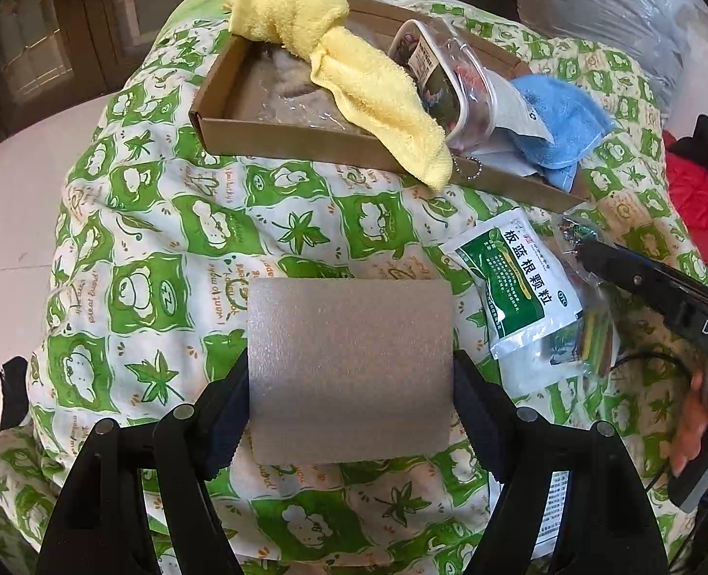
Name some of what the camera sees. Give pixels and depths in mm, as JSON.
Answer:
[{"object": "green-patterned quilt", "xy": [164, 265], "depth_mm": 117}, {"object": "yellow towel", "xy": [358, 76], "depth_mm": 146}, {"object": "grey foam block", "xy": [351, 371], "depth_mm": 98}, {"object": "shallow cardboard box", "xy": [271, 144], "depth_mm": 152}]

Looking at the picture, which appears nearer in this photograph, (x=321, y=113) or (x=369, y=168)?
(x=321, y=113)

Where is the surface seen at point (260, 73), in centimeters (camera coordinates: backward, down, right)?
(-17.5, -16.0, -7.0)

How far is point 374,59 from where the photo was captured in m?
0.14

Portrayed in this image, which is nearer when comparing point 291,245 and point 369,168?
point 291,245

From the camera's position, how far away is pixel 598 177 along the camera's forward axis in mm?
208

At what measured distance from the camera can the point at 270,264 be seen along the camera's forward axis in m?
0.13

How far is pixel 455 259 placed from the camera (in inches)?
6.85

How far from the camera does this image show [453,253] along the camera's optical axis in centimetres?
17.6

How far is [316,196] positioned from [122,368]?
134 millimetres

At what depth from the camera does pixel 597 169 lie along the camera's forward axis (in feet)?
0.69

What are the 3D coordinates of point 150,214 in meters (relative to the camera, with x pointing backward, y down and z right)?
(-0.130, -0.039, -0.109)

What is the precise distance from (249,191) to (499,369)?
175mm

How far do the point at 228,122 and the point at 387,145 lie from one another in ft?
0.28

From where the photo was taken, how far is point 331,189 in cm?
16.4

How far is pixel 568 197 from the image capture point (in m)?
0.19

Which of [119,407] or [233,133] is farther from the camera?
[233,133]

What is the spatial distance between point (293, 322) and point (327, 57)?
0.563 feet
